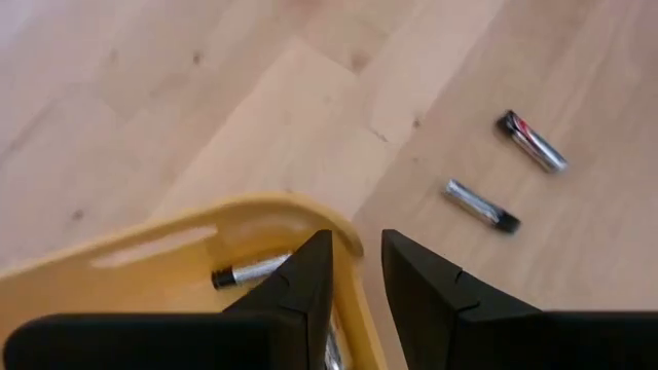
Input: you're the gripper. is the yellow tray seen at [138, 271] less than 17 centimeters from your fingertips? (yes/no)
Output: yes
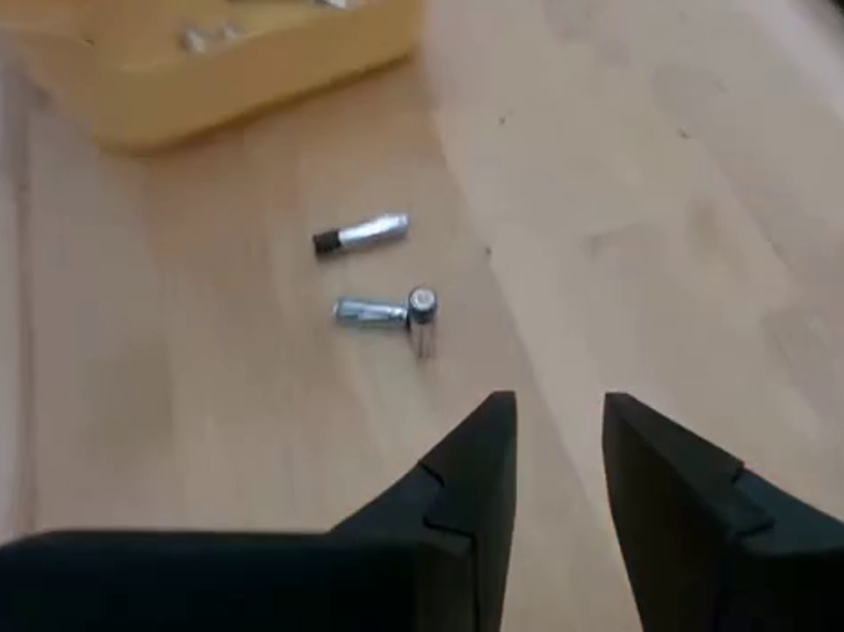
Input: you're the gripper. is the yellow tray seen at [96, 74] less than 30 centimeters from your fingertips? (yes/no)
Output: yes
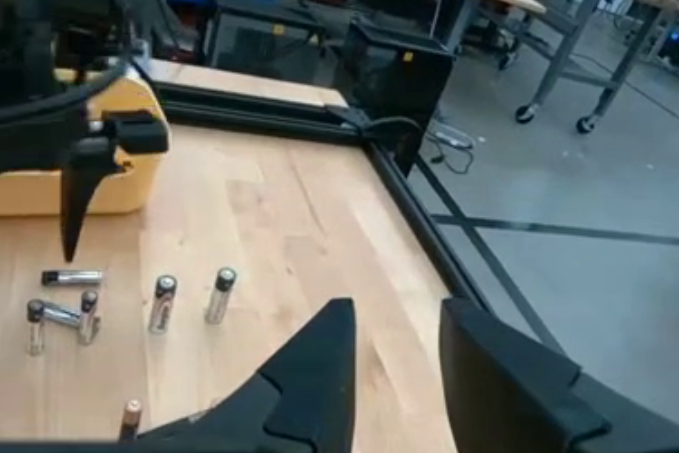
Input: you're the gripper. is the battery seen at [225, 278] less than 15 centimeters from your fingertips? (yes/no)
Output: no
